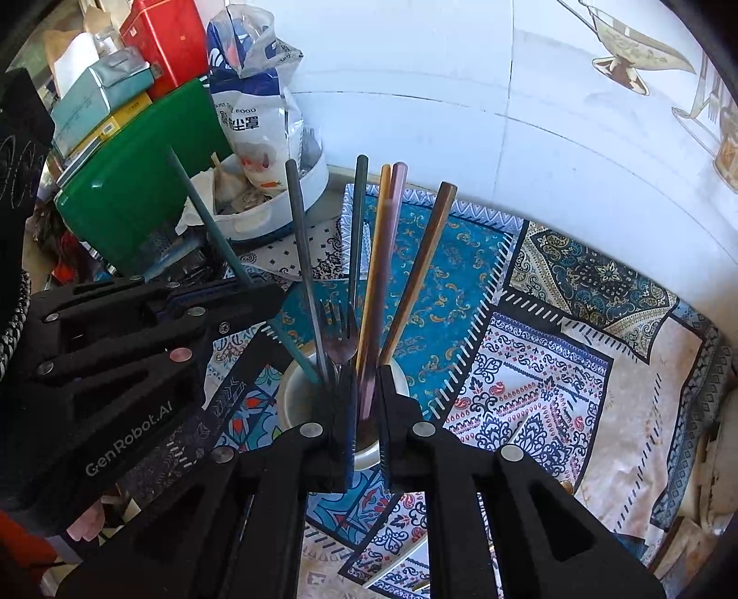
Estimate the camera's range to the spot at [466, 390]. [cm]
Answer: 25.8
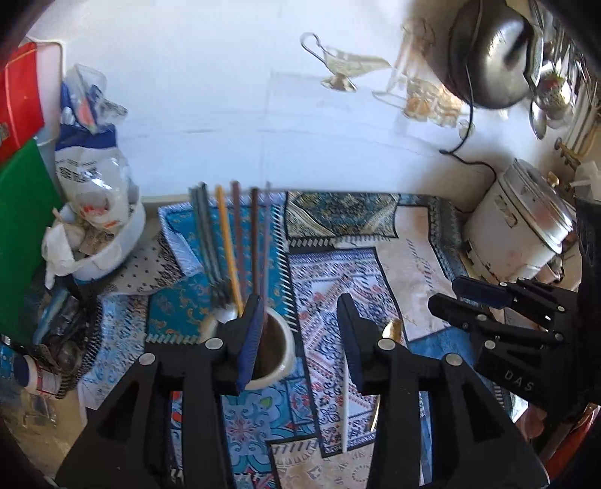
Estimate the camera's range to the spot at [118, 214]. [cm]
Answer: 23.8
